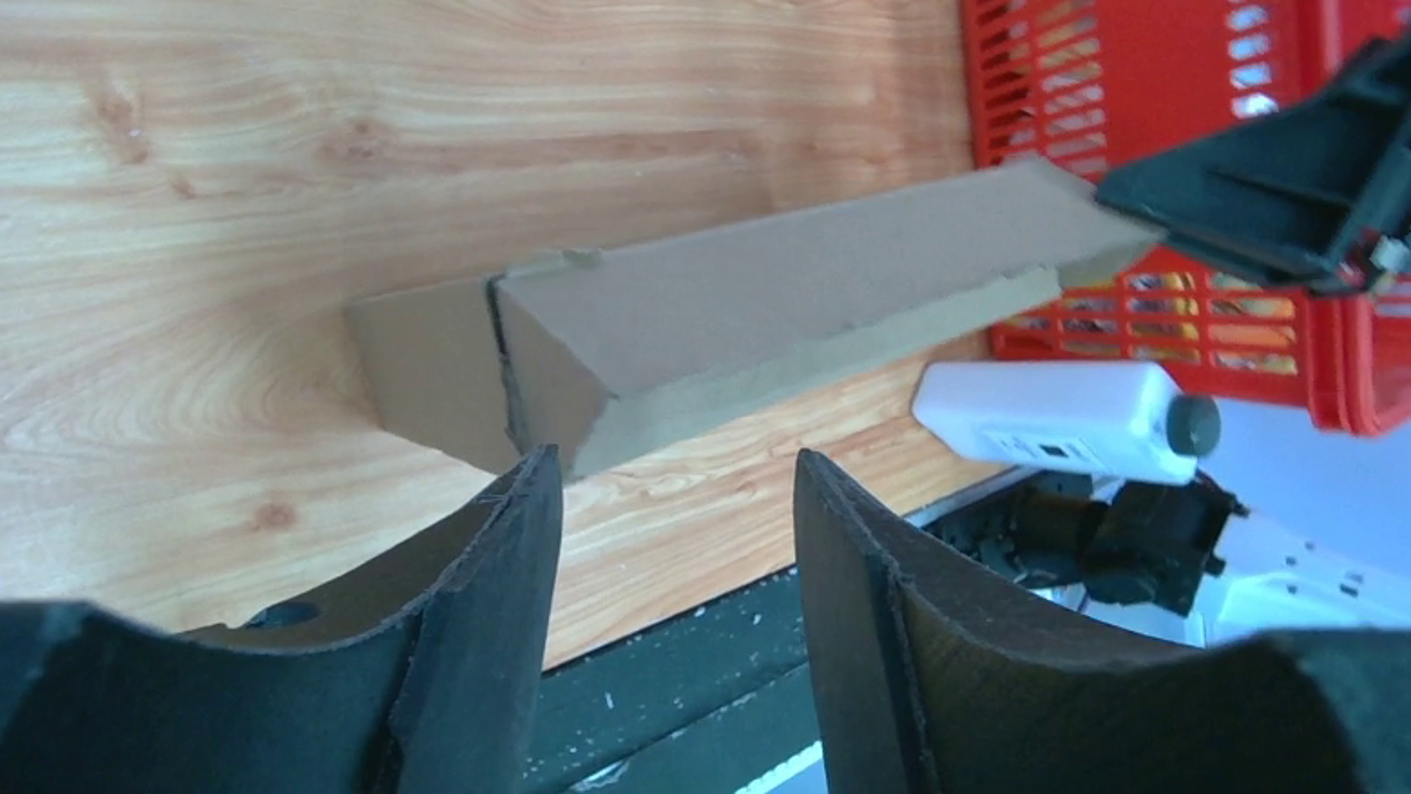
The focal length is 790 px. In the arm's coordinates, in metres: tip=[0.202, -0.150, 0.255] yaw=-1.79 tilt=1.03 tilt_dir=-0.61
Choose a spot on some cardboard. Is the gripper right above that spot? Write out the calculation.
Cardboard: at (604, 350)
Going straight down, the gripper lands at: (604, 446)
Offset right in the image ≈ 0.001 m
Offset up in the image ≈ 0.022 m
Image right, in the arm's axes = (cos(yaw), sin(yaw)) = (cos(-1.79), sin(-1.79)) = (-0.217, -0.976)
Image up, in the arm's axes = (-sin(yaw), cos(yaw)) = (0.976, -0.217)
Move = offset right × image right + offset up × image up = 0.001 × (-0.217, -0.976) + 0.022 × (0.976, -0.217) = (0.021, -0.006) m
Goal = tip + move = (0.202, -0.150) + (0.021, -0.006) = (0.223, -0.156) m
Distance to move = √(0.021² + (-0.006)²) = 0.022 m
Lined up (within 0.02 m)? 0.022 ≥ 0.02, so no
